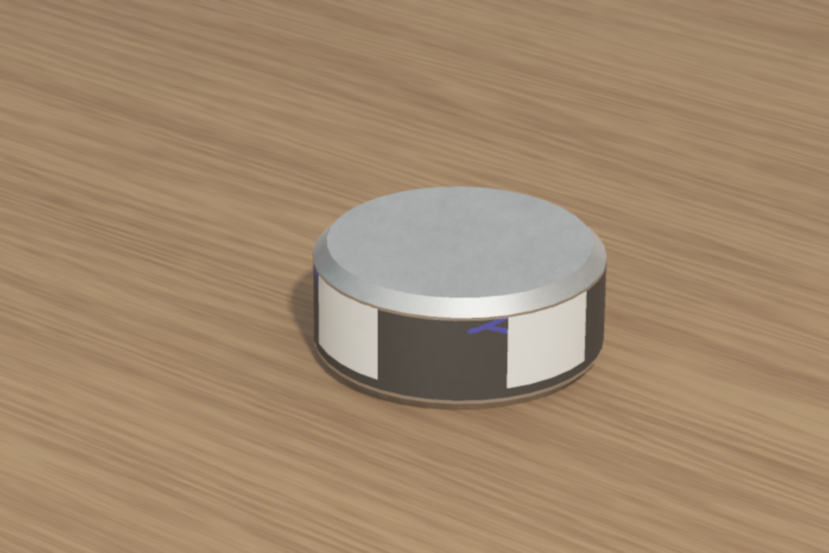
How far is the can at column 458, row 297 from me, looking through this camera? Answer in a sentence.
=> It's 85.9 centimeters away.
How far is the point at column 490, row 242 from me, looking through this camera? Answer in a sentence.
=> It's 89.2 centimeters away.
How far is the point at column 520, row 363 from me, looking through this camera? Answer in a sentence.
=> It's 86.7 centimeters away.
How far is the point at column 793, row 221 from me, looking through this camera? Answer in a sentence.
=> It's 99.1 centimeters away.
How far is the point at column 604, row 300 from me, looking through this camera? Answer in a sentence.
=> It's 89.2 centimeters away.
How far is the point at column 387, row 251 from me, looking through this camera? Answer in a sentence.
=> It's 88.7 centimeters away.
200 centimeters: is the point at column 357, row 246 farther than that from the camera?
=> No
